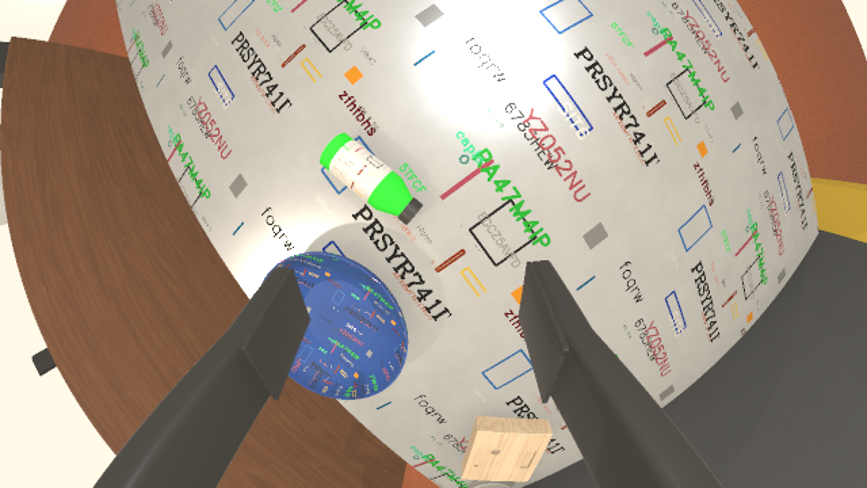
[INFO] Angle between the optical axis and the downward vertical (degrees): 13
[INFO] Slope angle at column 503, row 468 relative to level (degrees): 0
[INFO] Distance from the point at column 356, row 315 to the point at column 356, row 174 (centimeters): 18.7
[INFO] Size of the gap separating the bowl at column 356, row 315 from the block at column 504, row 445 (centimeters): 15.5
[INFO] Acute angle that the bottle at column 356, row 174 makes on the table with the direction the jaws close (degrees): 41
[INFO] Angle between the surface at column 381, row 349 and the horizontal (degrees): 31
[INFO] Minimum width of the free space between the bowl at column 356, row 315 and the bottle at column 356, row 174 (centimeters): 6.2
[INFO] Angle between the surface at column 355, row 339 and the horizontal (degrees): 0
